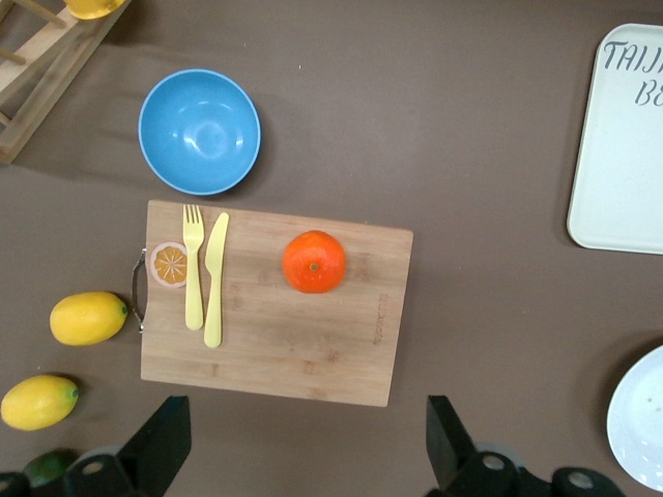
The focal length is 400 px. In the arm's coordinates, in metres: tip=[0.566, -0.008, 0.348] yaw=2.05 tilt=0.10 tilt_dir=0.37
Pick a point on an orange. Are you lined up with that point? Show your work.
Orange: pixel (314, 261)
Where the gripper would land: (328, 261)
Error right in the picture ≈ -0.016 m
Error up in the picture ≈ 0.000 m
Picture right, in the arm's axes = (cos(yaw), sin(yaw)) = (cos(2.05), sin(2.05)) = (-0.461, 0.887)
Picture up, in the arm's axes = (-sin(yaw), cos(yaw)) = (-0.887, -0.461)
Move = error right × picture right + error up × picture up = -0.016 × (-0.461, 0.887) + 0.000 × (-0.887, -0.461) = (0.007, -0.014) m
Goal = tip + move = (0.566, -0.008) + (0.007, -0.014) = (0.573, -0.022) m
Length of the move = √(0.007² + (-0.014)²) = 0.016 m
Lined up (within 0.02 m)? 0.016 < 0.02, so yes
